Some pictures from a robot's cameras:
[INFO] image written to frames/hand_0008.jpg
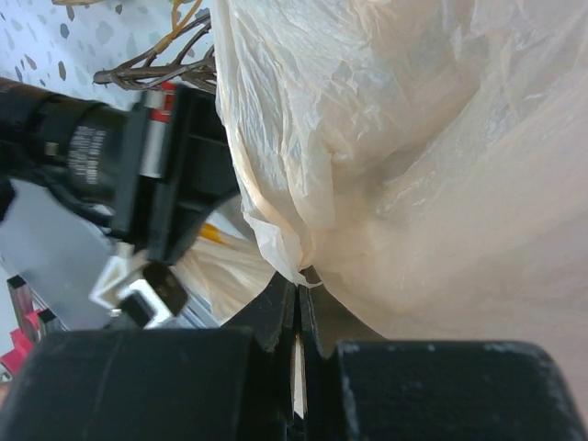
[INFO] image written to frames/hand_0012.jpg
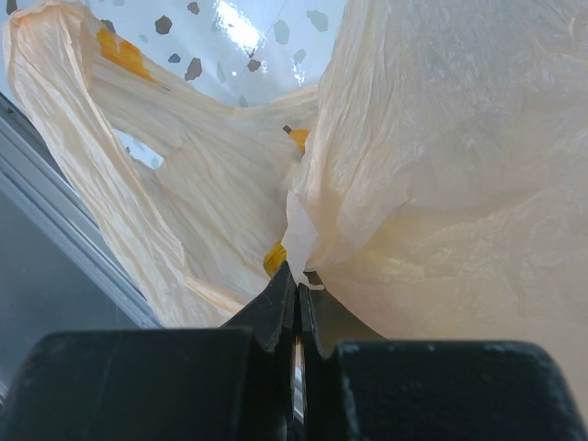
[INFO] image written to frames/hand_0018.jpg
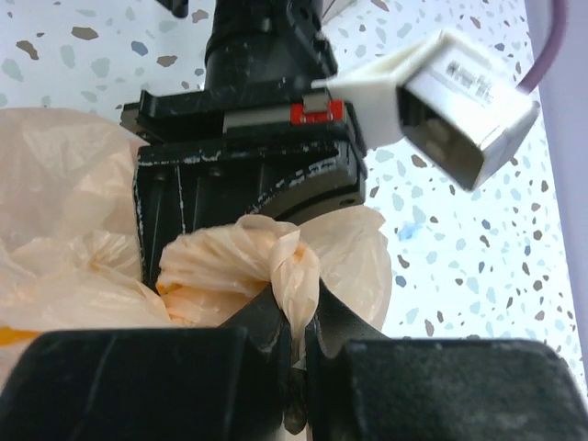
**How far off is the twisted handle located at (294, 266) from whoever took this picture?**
114 millimetres, roughly.

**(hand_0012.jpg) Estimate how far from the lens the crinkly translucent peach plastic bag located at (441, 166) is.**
Depth: 216 millimetres.

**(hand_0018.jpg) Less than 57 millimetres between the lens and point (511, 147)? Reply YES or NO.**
NO

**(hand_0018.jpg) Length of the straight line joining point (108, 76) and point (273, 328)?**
About 336 millimetres, straight-line.

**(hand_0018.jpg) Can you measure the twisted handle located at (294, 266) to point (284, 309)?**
Looks like 20 millimetres.

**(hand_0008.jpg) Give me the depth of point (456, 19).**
161 millimetres from the camera.

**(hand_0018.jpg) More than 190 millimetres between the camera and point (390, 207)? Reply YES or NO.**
YES

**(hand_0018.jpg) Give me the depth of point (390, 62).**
Estimated at 130 millimetres.

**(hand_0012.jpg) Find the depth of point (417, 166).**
About 208 millimetres from the camera.

